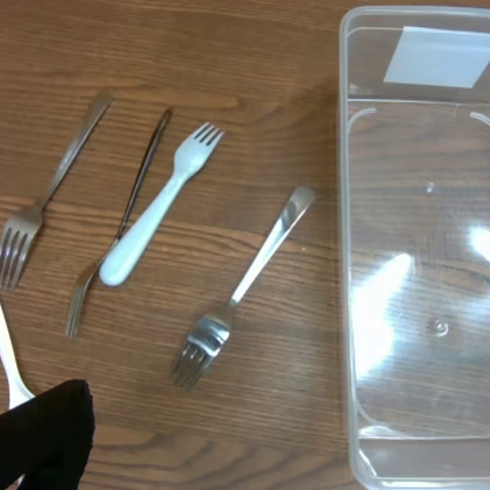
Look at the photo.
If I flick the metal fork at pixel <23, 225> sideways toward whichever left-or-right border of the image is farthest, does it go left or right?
Right.
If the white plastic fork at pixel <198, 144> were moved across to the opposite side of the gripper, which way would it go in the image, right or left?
Right.
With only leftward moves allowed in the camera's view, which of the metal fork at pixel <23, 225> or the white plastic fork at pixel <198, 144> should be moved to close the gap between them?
The white plastic fork.
